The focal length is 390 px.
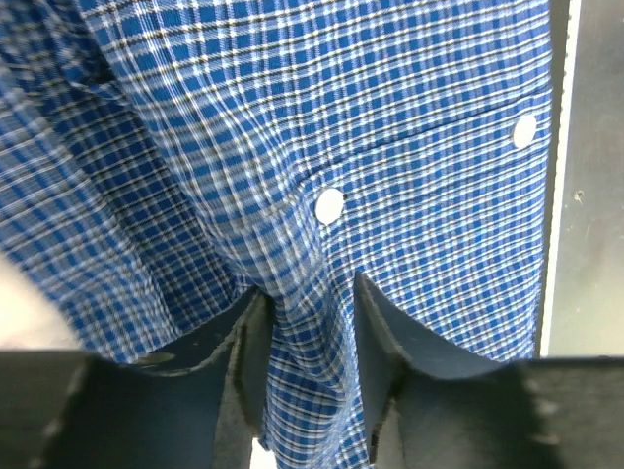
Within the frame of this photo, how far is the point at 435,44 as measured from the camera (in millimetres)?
153

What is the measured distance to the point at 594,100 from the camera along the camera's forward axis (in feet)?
0.88

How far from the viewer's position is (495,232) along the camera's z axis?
182mm

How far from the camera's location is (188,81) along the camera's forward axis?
0.12 meters

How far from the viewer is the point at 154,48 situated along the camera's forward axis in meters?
0.11

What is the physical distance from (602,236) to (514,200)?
7.80 inches

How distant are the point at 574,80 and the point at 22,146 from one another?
0.30 meters

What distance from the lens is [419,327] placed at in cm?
9.2

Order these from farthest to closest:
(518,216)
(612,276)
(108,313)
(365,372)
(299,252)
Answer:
(612,276) → (518,216) → (108,313) → (299,252) → (365,372)

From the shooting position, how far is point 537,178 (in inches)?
7.26

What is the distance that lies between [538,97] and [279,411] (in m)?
0.18

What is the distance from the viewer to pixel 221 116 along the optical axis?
0.12m

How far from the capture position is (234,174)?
0.12 meters

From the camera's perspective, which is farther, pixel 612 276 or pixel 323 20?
pixel 612 276

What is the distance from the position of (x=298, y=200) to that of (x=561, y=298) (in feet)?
0.91

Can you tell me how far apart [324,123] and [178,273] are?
0.09 m

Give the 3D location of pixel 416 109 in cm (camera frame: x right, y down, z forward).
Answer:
(4.2, -5.1, 15.6)

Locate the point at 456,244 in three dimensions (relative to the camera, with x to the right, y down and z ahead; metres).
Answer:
(0.068, 0.005, 0.179)

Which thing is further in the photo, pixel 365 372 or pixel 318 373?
pixel 318 373

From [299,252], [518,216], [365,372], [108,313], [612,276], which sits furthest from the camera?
[612,276]

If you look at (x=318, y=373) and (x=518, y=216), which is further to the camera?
(x=518, y=216)

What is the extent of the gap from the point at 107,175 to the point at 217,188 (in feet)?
0.17

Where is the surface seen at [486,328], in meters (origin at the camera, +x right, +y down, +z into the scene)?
(0.091, 0.049, 0.199)
